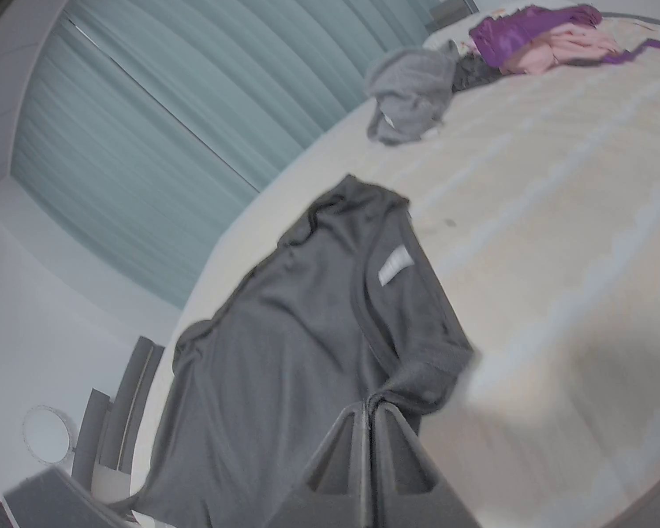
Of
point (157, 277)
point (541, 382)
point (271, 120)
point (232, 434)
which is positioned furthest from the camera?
point (157, 277)

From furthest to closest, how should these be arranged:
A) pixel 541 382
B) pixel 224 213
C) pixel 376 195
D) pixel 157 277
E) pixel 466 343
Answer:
pixel 157 277 > pixel 224 213 > pixel 376 195 > pixel 466 343 > pixel 541 382

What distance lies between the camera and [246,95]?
1208 millimetres

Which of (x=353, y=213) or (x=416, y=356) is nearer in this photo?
(x=416, y=356)

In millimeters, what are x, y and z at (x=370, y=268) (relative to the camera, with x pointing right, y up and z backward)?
(35, -4, -198)

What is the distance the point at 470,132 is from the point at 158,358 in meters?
2.57

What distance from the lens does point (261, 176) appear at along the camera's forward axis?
1.54 meters

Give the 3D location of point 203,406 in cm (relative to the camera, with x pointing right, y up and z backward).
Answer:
(-18.3, -18.9, -26.3)

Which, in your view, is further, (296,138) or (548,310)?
(296,138)

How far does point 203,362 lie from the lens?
0.37m

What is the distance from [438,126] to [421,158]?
80 mm

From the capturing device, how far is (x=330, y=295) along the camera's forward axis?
21.2 cm

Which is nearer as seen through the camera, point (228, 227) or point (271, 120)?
point (271, 120)

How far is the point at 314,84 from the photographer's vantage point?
1.19m

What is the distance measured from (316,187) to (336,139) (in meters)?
0.35

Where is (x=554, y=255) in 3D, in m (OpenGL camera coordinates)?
(0.128, 0.008, -0.093)

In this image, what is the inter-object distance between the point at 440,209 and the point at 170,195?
1.94m

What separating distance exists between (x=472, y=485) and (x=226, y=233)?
1471mm

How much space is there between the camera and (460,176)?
19.0 cm

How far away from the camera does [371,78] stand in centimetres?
34.6

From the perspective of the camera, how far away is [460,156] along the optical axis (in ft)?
0.69

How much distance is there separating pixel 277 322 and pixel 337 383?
0.13 m

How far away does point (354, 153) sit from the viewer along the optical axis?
0.46 meters
